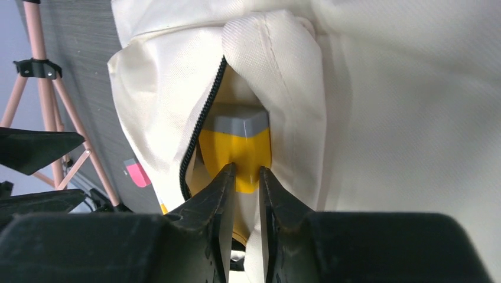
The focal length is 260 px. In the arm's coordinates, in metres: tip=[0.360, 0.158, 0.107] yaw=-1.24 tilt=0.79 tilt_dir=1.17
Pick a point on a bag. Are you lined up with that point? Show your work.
Bag: pixel (369, 73)
Where the gripper would land if it went straight down: (246, 171)
Offset right in the picture ≈ 0.057 m
Offset up in the picture ≈ 0.060 m
Picture right, in the arm's axes = (cos(yaw), sin(yaw)) = (cos(-1.24), sin(-1.24)) = (0.325, -0.946)
Picture up, in the arm's axes = (-sin(yaw), cos(yaw)) = (0.946, 0.325)
Move = offset right * picture right + offset up * picture up = 0.057 * (0.325, -0.946) + 0.060 * (0.946, 0.325) = (0.075, -0.034) m
Target = tip + move = (0.360, 0.158) + (0.075, -0.034) = (0.435, 0.124) m
Length of the move = sqrt(0.075^2 + (-0.034)^2) = 0.082 m
Lined up (within 0.02 m)? 0.082 >= 0.02, so no
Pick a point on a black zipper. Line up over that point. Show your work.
Black zipper: pixel (194, 140)
Where the gripper would land if it went straight down: (246, 171)
Offset right in the picture ≈ -0.012 m
Offset up in the picture ≈ 0.025 m
Picture right, in the arm's axes = (cos(yaw), sin(yaw)) = (cos(-1.24), sin(-1.24)) = (0.325, -0.946)
Picture up, in the arm's axes = (-sin(yaw), cos(yaw)) = (0.946, 0.325)
Move = offset right * picture right + offset up * picture up = -0.012 * (0.325, -0.946) + 0.025 * (0.946, 0.325) = (0.020, 0.019) m
Target = tip + move = (0.360, 0.158) + (0.020, 0.019) = (0.380, 0.177) m
Length of the move = sqrt(0.020^2 + 0.019^2) = 0.028 m
Lined up before moving (within 0.02 m)? 0.028 >= 0.02, so no
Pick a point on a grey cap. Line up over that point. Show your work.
Grey cap: pixel (237, 120)
Where the gripper would land if it went straight down: (246, 171)
Offset right in the picture ≈ 0.003 m
Offset up in the picture ≈ 0.034 m
Picture right, in the arm's axes = (cos(yaw), sin(yaw)) = (cos(-1.24), sin(-1.24)) = (0.325, -0.946)
Picture up, in the arm's axes = (-sin(yaw), cos(yaw)) = (0.946, 0.325)
Move = offset right * picture right + offset up * picture up = 0.003 * (0.325, -0.946) + 0.034 * (0.946, 0.325) = (0.033, 0.008) m
Target = tip + move = (0.360, 0.158) + (0.033, 0.008) = (0.393, 0.166) m
Length of the move = sqrt(0.033^2 + 0.008^2) = 0.034 m
Lined up before moving (within 0.02 m)? 0.034 >= 0.02, so no
